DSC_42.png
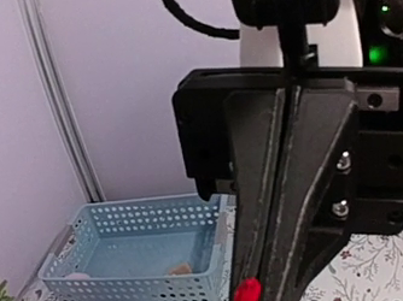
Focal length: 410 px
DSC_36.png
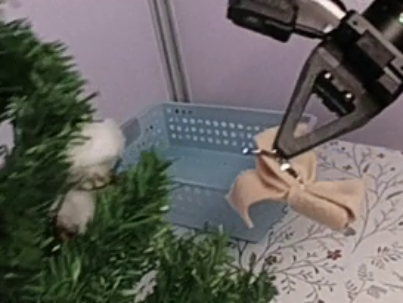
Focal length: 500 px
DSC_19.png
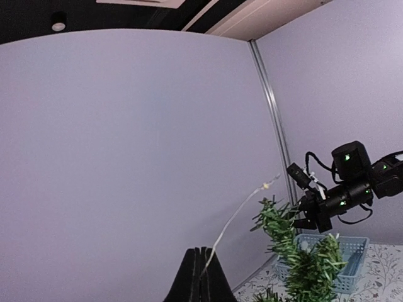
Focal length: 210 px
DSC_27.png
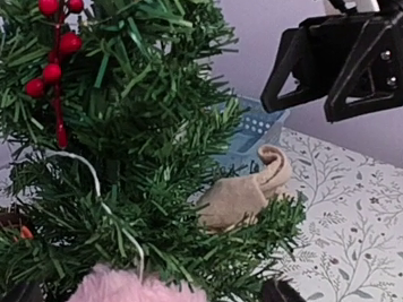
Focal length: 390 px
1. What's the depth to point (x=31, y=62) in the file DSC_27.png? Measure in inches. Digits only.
5.9
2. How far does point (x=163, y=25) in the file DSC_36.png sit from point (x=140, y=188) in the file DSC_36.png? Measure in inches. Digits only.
29.8
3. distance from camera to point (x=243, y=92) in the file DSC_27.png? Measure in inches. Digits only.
37.7
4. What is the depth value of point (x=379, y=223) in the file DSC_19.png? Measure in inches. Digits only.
23.7
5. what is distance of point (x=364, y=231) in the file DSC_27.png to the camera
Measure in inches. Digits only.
22.4
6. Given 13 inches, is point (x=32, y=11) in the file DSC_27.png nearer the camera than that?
Yes
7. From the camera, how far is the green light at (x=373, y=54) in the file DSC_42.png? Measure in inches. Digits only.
9.3
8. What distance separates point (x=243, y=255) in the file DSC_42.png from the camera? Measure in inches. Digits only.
4.2
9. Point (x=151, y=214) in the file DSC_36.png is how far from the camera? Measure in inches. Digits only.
10.6
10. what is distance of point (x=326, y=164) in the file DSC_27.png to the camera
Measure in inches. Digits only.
28.7
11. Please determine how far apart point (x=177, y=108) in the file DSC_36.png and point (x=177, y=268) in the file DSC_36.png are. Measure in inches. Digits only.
22.2
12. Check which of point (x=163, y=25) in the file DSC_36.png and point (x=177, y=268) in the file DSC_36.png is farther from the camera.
point (x=163, y=25) in the file DSC_36.png
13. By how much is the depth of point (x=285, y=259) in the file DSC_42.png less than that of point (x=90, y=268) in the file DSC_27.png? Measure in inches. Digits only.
1.9
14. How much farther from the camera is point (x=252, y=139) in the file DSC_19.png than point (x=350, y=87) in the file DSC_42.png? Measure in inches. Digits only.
26.5
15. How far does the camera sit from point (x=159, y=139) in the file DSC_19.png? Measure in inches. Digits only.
23.3
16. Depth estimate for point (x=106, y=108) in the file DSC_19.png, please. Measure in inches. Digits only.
20.3
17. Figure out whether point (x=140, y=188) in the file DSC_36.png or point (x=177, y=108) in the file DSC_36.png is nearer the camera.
point (x=140, y=188) in the file DSC_36.png
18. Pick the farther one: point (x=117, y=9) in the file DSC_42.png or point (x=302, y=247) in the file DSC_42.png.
point (x=117, y=9) in the file DSC_42.png
